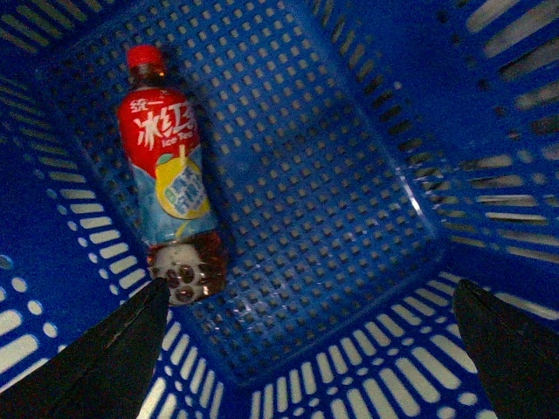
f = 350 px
How far away from the viewer does the point at (117, 228) sit, in inches? Leave out the unit.
12.5
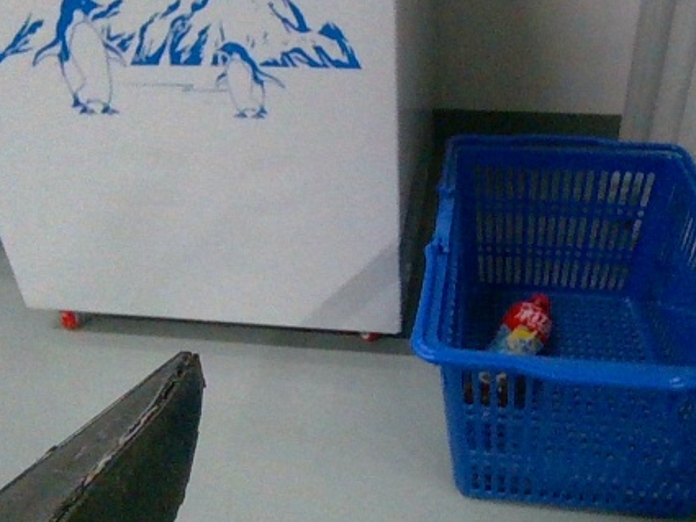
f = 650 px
How far away from the viewer does the point at (148, 388) sit, in inches? Leave out the unit.
3.6
